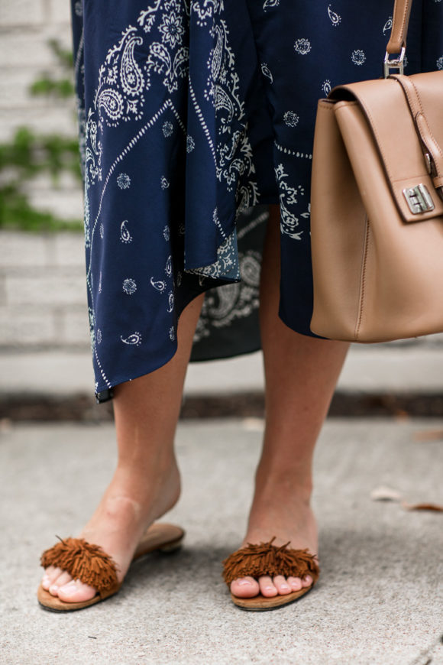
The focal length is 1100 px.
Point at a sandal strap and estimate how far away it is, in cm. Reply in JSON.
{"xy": [270, 562], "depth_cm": 122.3}
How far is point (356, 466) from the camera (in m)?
1.702
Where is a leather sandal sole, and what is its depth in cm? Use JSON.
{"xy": [145, 546], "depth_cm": 133.0}
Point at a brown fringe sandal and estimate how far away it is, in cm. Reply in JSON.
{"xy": [101, 563], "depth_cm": 121.5}
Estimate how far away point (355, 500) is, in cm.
154.5
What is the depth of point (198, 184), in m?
1.128
